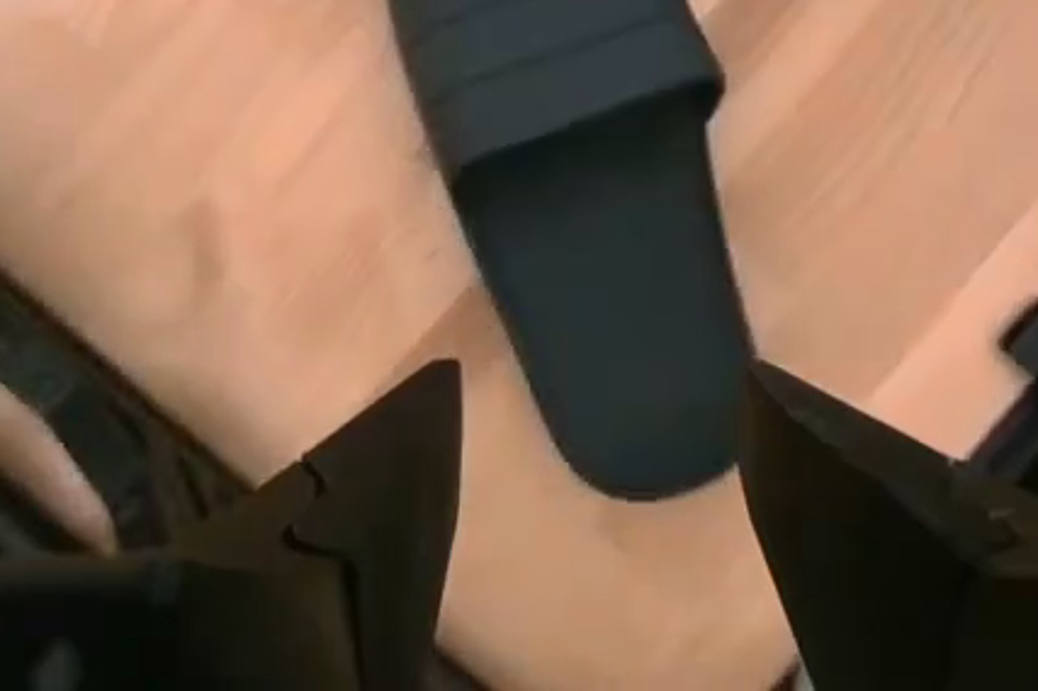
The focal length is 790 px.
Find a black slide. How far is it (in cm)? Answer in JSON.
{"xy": [565, 74], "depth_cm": 22.7}
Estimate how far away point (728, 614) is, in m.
0.296
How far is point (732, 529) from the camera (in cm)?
29.6
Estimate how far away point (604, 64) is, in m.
0.228
